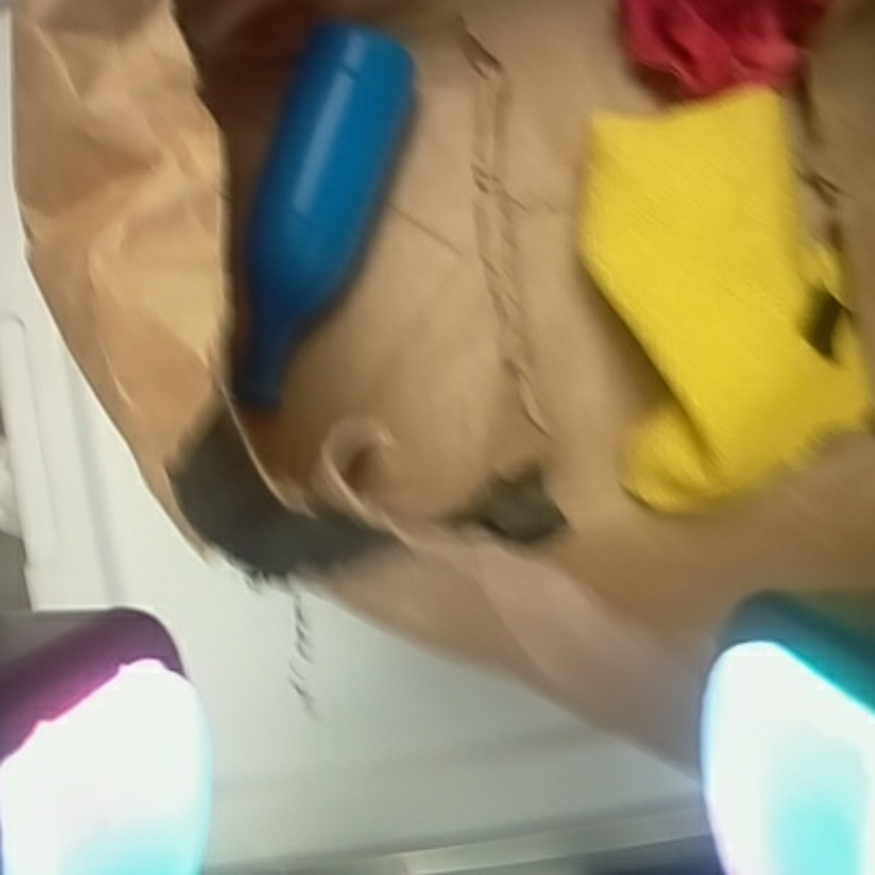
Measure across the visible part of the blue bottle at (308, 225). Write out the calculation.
Physical span ~ 12.1 cm
Edge pixels: (249, 405), (373, 31)
Apparent span = sqrt((373 - 249)**2 + (405 - 31)**2) = 394 px
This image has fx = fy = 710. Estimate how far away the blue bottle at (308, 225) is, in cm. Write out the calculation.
Distance = focal length * physical span / apparent span = 710 * 12.1 / 394 = 21.8 cm
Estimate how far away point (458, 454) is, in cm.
23.0
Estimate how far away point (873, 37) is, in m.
0.221
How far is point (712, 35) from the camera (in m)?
0.203
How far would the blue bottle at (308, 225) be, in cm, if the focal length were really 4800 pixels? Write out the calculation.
Distance = focal length * physical span / apparent span = 4800 * 12.1 / 394 = 147.4 cm
